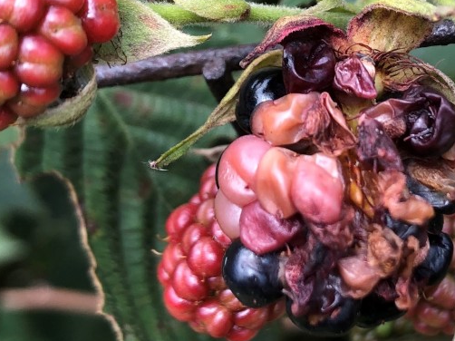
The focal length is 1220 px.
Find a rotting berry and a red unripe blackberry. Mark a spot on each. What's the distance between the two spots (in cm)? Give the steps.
Rotting berry: at (338, 178), depth ≈ 8.8 cm
Red unripe blackberry: at (2, 29), depth ≈ 9.2 cm
Gap in the image plane ≈ 2.8 cm
Depth gap = 9.2 − 8.8 = 0.4 cm
Distance = √(gap in the image plane² + depth gap²) = √(2.8² + 0.4²) = 2.8 cm
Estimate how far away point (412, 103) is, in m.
0.092
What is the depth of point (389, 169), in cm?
9.0
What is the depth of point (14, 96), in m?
0.093
